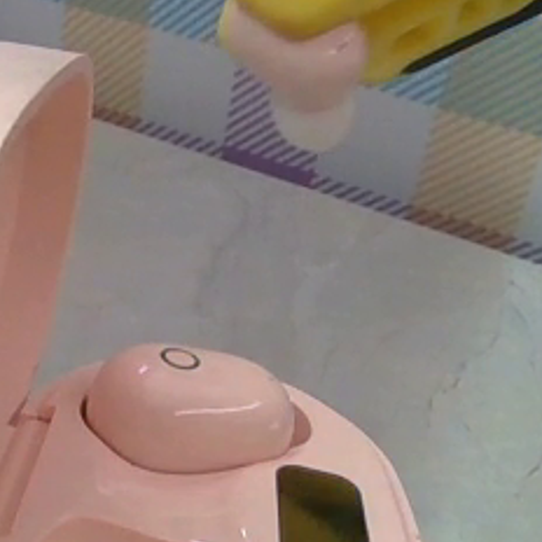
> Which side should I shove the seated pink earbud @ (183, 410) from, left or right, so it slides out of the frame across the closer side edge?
Right.
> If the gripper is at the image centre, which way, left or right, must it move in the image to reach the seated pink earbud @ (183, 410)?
Left.
